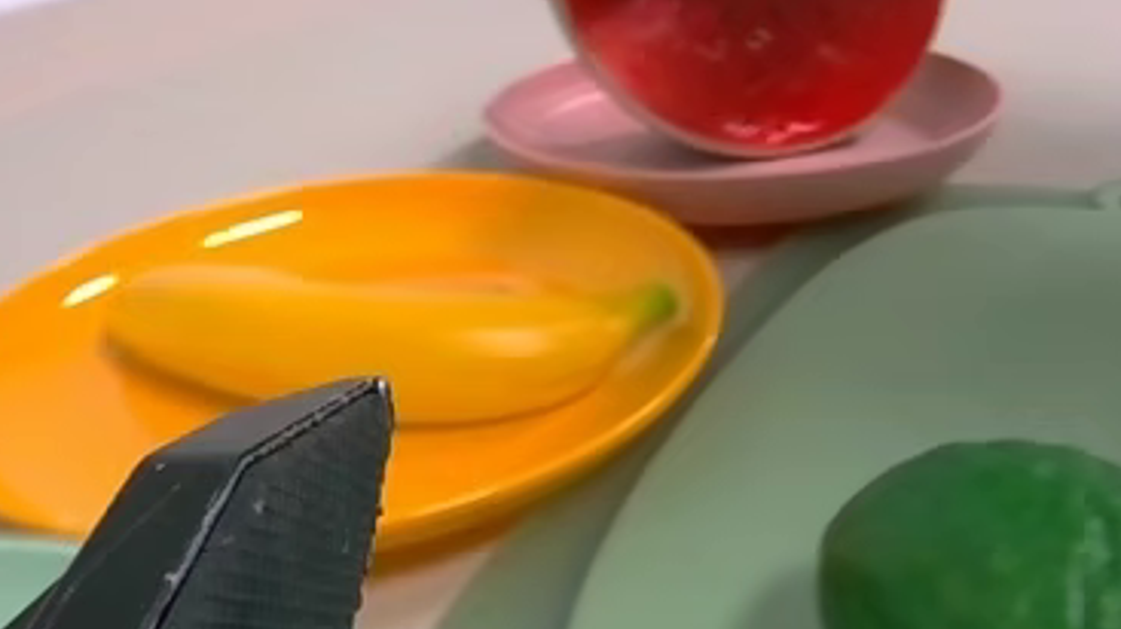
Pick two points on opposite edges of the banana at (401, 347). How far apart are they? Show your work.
True size ≈ 13.3 cm
Edges: (110, 334), (614, 357)
Apparent size = √((614 − 110)² + (357 − 334)²) = 505 px
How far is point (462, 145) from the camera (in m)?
0.474
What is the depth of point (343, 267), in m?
0.364
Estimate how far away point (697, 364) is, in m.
0.283
